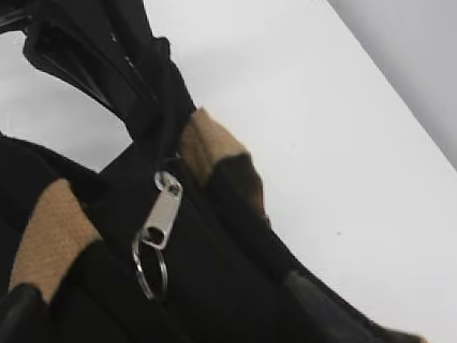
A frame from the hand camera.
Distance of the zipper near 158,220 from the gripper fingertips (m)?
approx. 0.068 m
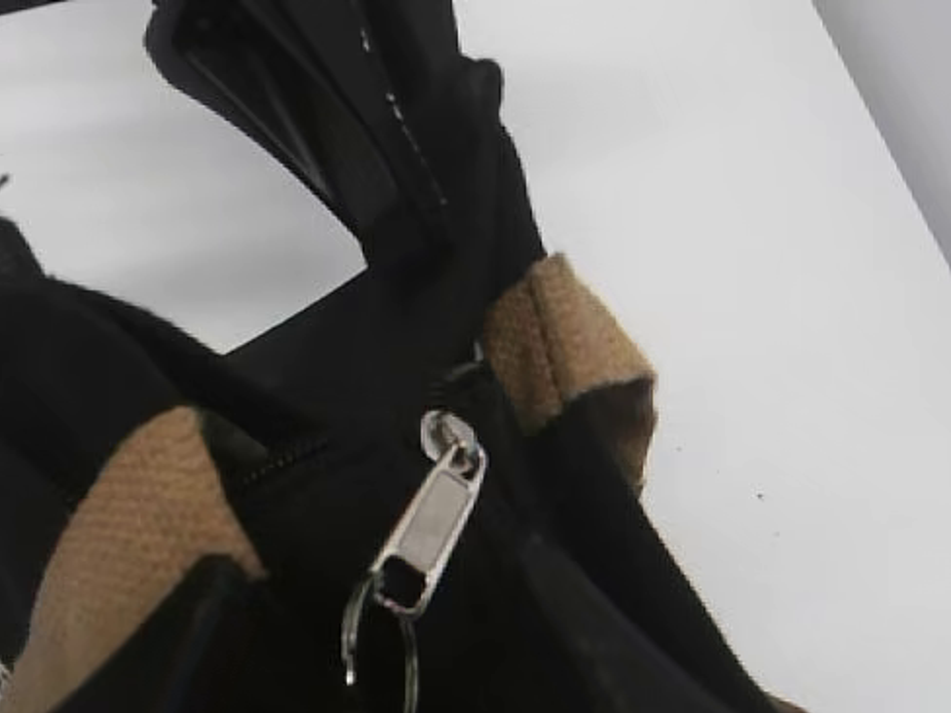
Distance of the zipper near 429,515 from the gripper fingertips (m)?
approx. 0.020 m
